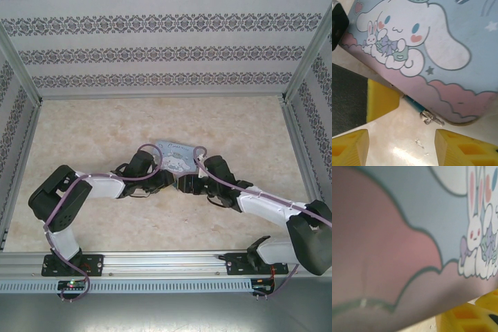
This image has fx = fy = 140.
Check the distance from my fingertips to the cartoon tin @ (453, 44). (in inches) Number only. 2.7
